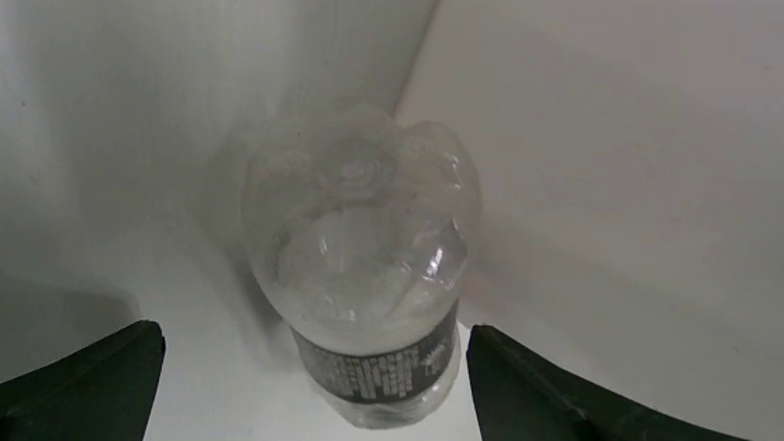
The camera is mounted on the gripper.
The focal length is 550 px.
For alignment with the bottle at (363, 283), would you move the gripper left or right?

right

